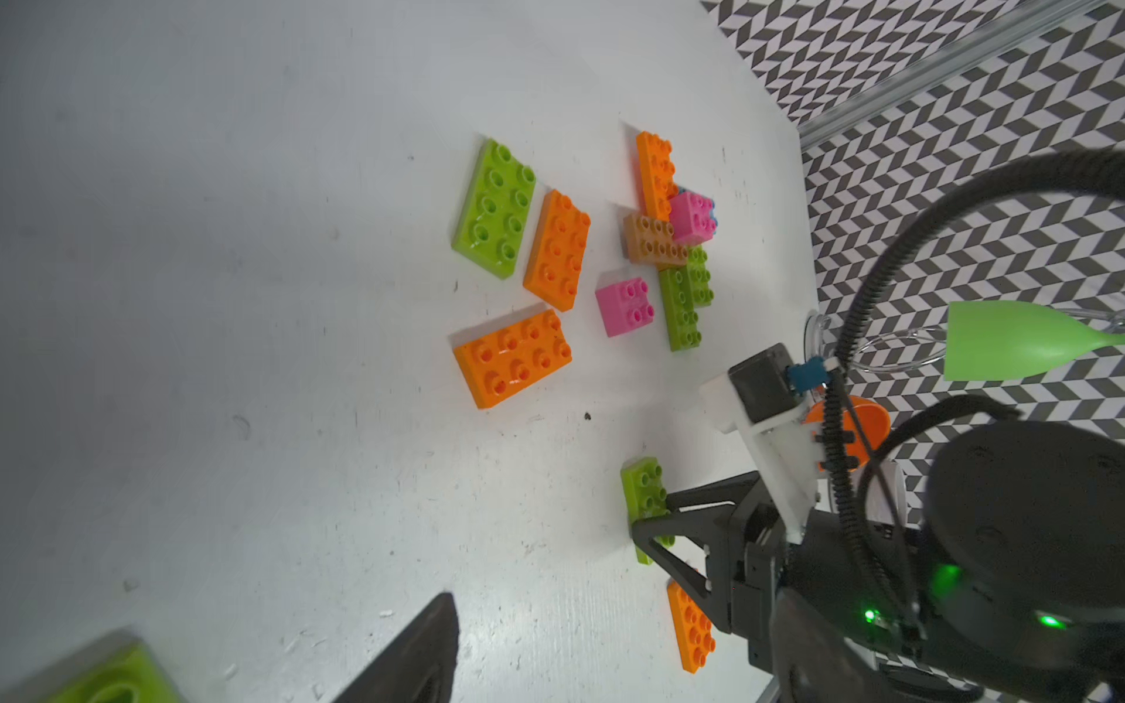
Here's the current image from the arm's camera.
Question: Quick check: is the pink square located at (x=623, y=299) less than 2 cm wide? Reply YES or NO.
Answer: NO

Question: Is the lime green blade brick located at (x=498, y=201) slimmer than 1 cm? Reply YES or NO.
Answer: NO

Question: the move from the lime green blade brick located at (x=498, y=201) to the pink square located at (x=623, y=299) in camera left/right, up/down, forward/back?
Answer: 7.2 cm right, then 4.0 cm down, then 5.2 cm forward

